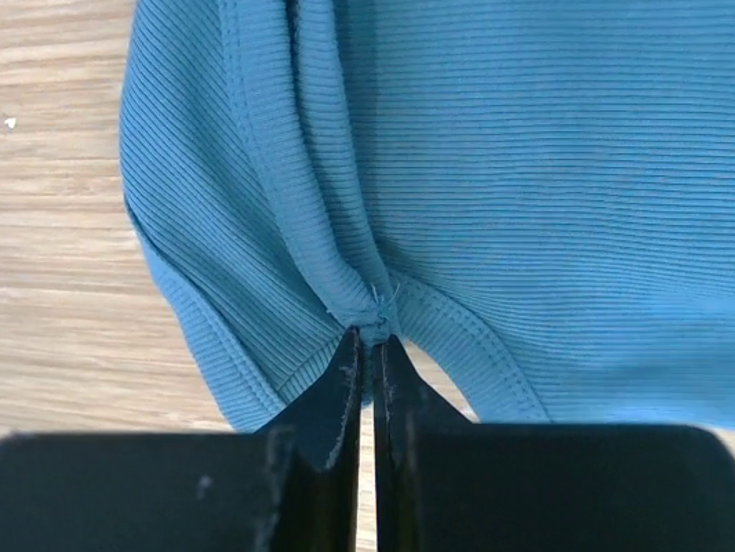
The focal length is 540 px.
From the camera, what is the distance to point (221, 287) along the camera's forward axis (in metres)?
0.15

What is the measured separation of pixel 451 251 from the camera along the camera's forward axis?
0.456 feet

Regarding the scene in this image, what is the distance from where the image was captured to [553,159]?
12.4cm

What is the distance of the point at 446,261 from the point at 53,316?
5.73 inches

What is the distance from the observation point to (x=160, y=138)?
0.14 metres

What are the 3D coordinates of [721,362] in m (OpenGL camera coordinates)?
(0.091, -0.022, -0.134)

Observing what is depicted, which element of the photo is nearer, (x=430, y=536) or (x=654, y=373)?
(x=430, y=536)

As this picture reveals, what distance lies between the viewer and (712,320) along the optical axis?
0.13 meters

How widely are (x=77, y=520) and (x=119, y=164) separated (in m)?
0.15

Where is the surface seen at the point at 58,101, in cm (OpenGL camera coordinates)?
(-8.7, 4.9, -15.4)

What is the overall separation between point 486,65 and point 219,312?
94mm

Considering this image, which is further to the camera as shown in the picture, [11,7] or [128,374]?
[128,374]

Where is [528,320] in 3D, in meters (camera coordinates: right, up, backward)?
(0.042, -0.012, -0.141)

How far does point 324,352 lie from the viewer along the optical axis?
0.15 meters

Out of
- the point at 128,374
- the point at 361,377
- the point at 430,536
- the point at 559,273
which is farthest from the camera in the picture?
the point at 128,374

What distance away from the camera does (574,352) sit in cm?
14.2

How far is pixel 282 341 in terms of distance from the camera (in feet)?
0.50

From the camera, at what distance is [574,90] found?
0.386ft

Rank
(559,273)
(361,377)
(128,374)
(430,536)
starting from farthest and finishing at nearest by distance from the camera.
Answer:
(128,374), (559,273), (361,377), (430,536)

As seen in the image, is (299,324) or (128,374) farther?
(128,374)

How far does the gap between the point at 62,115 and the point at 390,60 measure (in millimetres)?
97

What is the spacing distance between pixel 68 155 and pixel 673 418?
7.36 inches

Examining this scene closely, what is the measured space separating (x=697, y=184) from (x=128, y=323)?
175 millimetres
